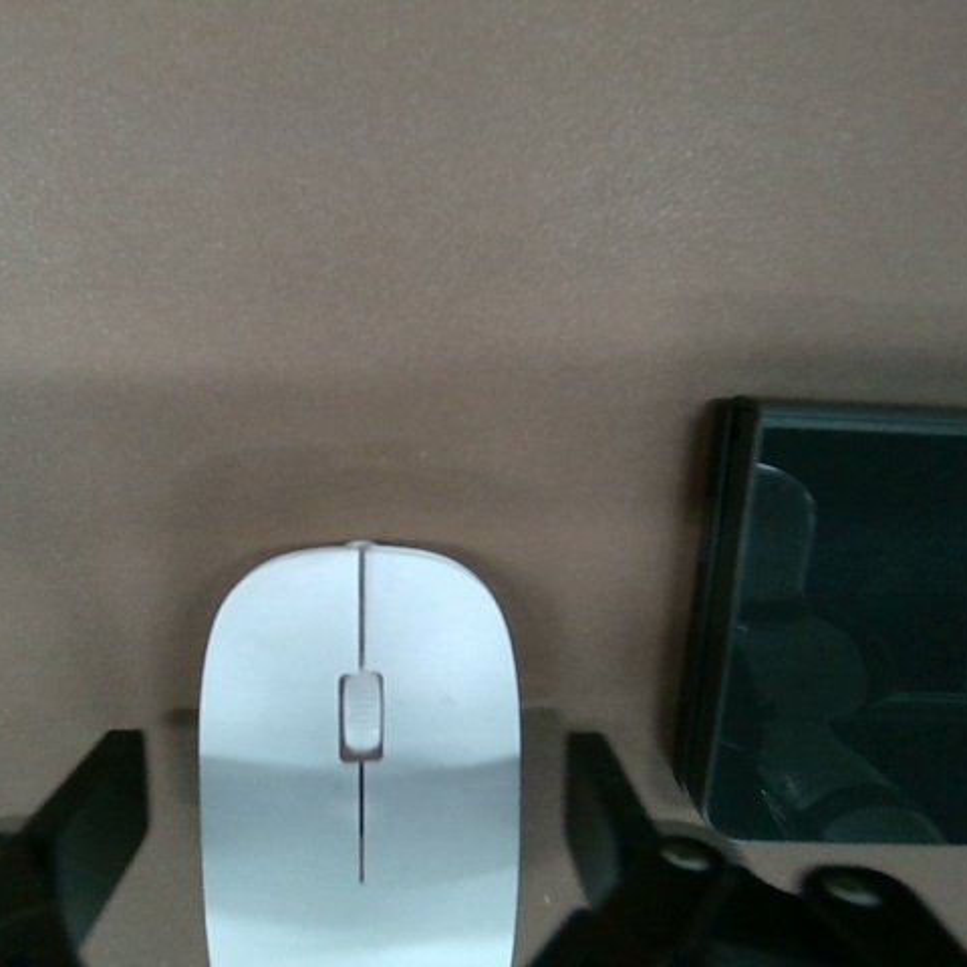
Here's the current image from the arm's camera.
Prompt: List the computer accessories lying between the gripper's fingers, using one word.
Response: Mouse

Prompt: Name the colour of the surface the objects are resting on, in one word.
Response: Brown

Prompt: How far apart are the fingertips and the mouse at (359, 778) in cm? Digits only.
Response: 3.3

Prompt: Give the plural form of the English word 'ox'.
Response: Oxen

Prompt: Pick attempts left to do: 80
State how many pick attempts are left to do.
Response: 80 pick attempts

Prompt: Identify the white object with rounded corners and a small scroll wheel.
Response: It is a computer mouse.

Prompt: how much left or right till im lined up with the spot at (867, 615)
Give it in cm. Digits only. Use signs: + is right.
Response: 9.4

